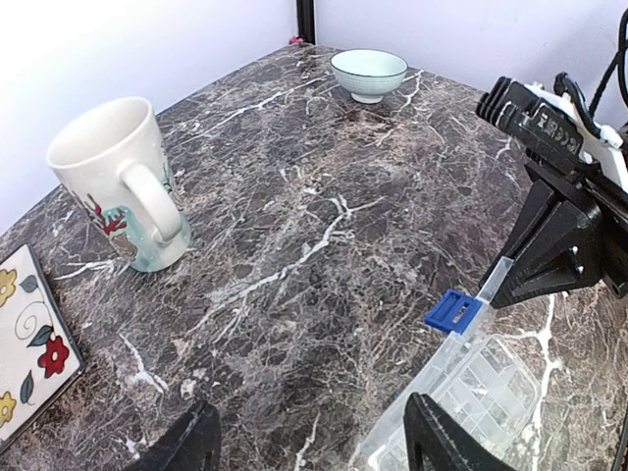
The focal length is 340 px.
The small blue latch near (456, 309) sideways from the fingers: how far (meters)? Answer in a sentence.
The side-to-side move that centers the gripper on the small blue latch near (456, 309) is 0.069 meters right.
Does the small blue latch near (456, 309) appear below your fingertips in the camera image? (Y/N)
N.
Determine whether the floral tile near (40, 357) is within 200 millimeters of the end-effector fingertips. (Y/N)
N
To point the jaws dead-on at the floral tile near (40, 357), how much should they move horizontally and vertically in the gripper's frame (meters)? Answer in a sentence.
The in-plane displacement from the gripper axis to the floral tile near (40, 357) amounts to 0.243 meters left and 0.105 meters down.
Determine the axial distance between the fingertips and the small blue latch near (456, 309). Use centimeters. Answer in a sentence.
Projected onto the approach axis, the distance from the fingertips to the small blue latch near (456, 309) comes to 5.7 centimeters.
